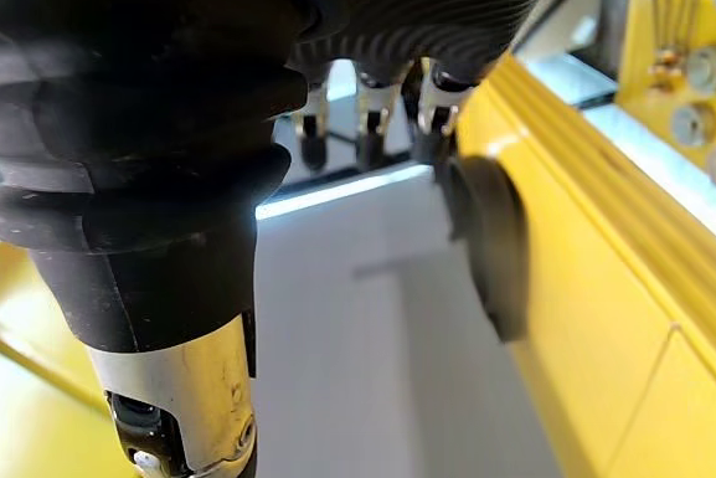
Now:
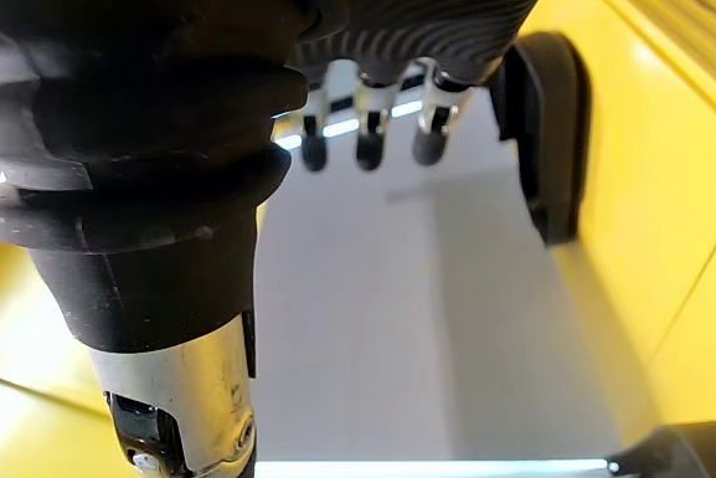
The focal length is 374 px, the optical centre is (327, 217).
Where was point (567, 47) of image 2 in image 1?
[502, 174]
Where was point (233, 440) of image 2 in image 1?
on the gripper
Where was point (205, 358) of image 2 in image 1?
on the gripper
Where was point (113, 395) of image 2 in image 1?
on the gripper
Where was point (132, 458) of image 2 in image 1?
on the gripper
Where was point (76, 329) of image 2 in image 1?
on the gripper
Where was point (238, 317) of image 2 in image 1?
on the gripper
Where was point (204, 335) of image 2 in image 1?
on the gripper
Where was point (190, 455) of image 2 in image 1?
on the gripper
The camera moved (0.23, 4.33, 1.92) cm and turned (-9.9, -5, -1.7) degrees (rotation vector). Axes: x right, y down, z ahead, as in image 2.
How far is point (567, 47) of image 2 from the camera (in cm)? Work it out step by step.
Match in image 1: (502, 174)
Lens distortion: small
Without the rotation = (502, 174) rotated by (9.9, 5, 1.7) degrees = (553, 109)
Disparity in y = 109 - 47 = 62 px
Pixels from centre = 109 - 217 = -108 px
Depth = (focal length * move down - pixels from centre * move ahead) / disparity = (374 * 4.33 - (-108) * 1.92) / 62 = (1619.42 - (-207.36)) / 62 = 1826.78 / 62 = 29.5 cm
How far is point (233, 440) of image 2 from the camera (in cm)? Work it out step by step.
Match in image 1: it moves with the camera, so can't triangulate
Depth: about 8.1 cm
